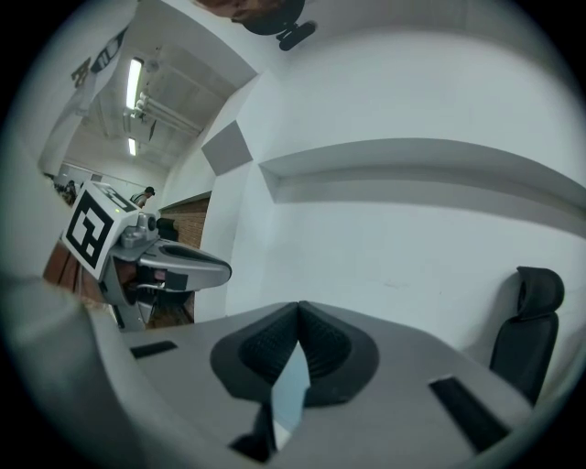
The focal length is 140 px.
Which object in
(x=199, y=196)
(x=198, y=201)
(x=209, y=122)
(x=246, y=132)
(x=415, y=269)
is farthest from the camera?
(x=209, y=122)

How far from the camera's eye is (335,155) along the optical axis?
46.6 cm

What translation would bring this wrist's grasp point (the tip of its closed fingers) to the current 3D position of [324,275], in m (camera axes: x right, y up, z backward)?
(0.114, -0.120, -0.423)

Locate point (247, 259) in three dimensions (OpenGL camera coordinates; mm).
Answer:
(-237, -132, -622)

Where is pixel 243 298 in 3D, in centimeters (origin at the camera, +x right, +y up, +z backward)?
(-26.6, -32.3, -60.6)

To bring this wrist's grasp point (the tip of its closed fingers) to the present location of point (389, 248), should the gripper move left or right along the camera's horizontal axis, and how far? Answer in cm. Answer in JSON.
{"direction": "right", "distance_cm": 32.3}

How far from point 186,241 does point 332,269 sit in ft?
6.284

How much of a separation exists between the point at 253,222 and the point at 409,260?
2.138ft

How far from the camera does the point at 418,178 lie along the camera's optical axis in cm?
38.7

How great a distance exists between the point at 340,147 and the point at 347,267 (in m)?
0.429

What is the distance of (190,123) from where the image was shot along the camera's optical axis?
5.613 ft

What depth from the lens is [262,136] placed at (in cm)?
61.0

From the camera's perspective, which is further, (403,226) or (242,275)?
(242,275)

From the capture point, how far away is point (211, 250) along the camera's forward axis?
2.201 feet

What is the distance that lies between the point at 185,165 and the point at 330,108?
275.4cm

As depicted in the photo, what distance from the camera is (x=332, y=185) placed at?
1.867 feet

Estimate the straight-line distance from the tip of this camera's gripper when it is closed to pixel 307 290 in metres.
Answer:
0.493

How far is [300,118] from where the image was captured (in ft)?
1.695

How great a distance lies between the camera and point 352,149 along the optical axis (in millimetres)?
413

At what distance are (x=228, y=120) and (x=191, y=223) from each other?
4.874ft

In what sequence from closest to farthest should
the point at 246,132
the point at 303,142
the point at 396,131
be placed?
the point at 396,131 < the point at 303,142 < the point at 246,132

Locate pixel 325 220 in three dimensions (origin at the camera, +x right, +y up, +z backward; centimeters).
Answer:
(11.6, 4.8, -56.6)

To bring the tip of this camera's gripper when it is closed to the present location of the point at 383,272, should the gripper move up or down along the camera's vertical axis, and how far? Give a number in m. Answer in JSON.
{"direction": "down", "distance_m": 0.087}

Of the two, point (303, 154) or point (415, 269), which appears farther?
point (303, 154)

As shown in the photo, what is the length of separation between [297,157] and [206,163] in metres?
1.283

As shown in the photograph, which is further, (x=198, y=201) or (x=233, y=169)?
(x=198, y=201)

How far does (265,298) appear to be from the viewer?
2.195ft
